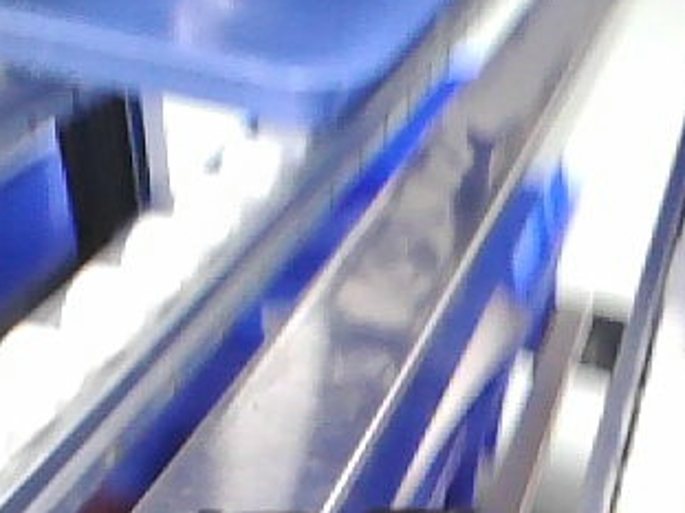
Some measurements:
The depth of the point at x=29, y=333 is 0.338 metres.
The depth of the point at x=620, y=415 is 0.332 metres.
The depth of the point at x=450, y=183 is 0.377 metres.
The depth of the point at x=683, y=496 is 0.298 metres.
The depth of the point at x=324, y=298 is 0.321 metres.
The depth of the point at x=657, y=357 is 0.350 metres.
